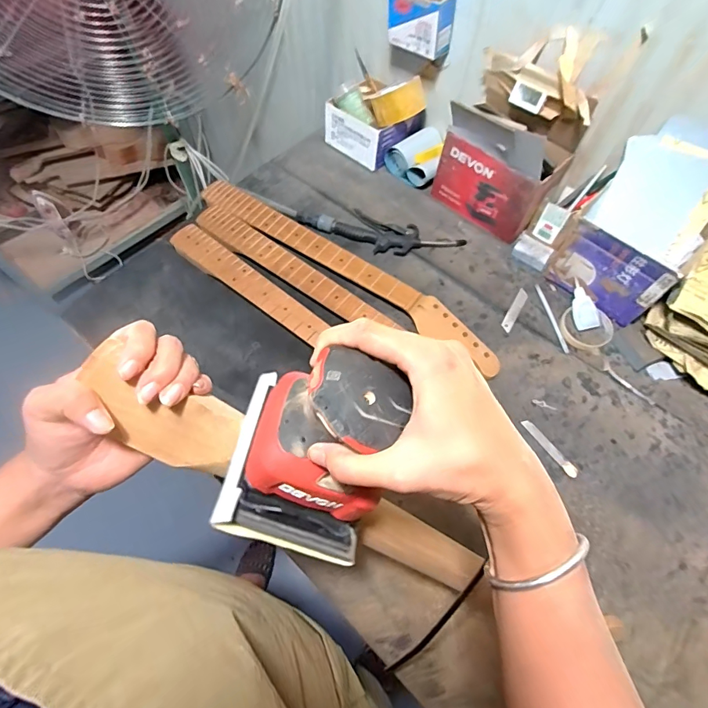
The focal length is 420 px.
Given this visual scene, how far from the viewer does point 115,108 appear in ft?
3.43

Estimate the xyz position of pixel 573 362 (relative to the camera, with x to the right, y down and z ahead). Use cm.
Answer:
(36.3, 1.5, 69.6)

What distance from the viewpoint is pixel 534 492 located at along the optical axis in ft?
0.74

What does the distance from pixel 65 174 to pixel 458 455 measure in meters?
1.89

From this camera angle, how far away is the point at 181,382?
0.969ft

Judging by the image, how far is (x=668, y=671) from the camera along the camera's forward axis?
1.646ft

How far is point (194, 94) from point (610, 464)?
1.24 meters

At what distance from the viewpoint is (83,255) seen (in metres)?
1.60

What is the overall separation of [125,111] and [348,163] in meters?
0.62

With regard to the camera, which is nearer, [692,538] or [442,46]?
[692,538]

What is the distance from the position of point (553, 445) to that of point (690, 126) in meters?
0.50

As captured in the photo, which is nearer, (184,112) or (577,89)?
(577,89)

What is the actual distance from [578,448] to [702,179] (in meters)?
0.44

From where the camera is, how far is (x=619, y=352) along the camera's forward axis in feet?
2.29

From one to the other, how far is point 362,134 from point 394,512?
742 millimetres

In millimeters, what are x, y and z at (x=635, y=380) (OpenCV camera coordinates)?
(455, 43, 681)

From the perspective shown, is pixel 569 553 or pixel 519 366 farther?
pixel 519 366

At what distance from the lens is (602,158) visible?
701mm

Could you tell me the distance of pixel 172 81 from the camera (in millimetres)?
1023

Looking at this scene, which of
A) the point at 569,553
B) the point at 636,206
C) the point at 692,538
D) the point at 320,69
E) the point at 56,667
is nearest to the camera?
the point at 56,667

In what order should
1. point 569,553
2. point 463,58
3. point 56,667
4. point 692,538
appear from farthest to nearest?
point 463,58 → point 692,538 → point 569,553 → point 56,667

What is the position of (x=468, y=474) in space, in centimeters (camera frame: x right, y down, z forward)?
(6.1, 6.5, 22.5)

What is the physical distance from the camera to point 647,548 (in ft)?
1.85
